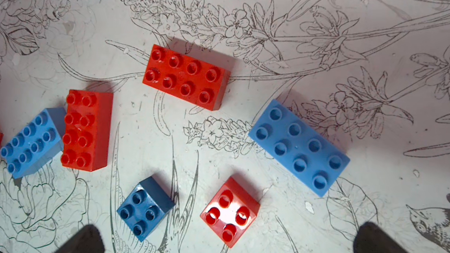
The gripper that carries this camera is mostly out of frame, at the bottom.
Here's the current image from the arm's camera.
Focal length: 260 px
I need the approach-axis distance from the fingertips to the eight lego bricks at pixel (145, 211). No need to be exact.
Around 8 centimetres to go.

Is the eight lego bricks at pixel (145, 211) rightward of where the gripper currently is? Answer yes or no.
no

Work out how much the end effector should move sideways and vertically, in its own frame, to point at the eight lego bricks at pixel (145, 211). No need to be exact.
Move 7 centimetres to the left and 9 centimetres down.

